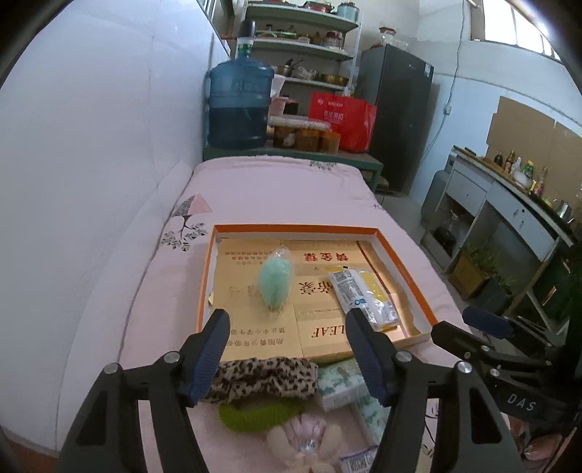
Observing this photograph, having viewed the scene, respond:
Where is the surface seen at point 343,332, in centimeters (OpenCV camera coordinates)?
(6.8, 9.7, 25.8)

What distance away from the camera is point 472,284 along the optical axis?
96.6 cm

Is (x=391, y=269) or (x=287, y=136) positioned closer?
(x=391, y=269)

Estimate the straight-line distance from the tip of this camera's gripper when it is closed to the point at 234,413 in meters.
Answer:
0.113

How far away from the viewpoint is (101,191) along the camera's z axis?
0.186m

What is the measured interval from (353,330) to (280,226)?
28.5cm

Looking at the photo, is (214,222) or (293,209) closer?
(214,222)

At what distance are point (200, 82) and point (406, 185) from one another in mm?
2226

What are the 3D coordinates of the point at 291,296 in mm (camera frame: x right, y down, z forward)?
(4, 56, 290)

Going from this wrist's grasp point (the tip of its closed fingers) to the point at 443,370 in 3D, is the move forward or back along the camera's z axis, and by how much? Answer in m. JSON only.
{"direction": "back", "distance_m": 0.070}

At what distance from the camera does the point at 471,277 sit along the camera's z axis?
972mm

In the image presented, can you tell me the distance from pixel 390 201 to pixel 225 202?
6.119 ft

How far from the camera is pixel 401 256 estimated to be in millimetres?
404

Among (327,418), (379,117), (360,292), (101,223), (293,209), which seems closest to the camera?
(327,418)

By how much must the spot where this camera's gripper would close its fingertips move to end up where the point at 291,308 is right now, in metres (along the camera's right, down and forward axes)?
(0.005, 0.034, 0.145)

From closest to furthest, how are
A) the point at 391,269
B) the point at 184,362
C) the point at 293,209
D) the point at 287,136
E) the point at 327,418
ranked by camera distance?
the point at 184,362 < the point at 327,418 < the point at 391,269 < the point at 293,209 < the point at 287,136

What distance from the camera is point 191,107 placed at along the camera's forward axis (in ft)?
1.701

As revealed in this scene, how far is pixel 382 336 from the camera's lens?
0.275ft

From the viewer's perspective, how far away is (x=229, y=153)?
0.801m

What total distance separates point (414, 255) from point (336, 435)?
0.379m

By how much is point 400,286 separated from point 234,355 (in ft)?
0.877

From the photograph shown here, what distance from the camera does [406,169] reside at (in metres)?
1.976

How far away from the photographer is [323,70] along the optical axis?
1.593 meters

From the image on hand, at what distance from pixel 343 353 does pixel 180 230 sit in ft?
1.126

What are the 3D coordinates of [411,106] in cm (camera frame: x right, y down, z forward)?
(112.7, -135.5, 148.6)

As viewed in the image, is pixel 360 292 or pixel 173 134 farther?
pixel 173 134

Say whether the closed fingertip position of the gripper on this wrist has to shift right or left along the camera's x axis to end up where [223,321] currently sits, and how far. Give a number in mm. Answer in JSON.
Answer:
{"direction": "left", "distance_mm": 31}
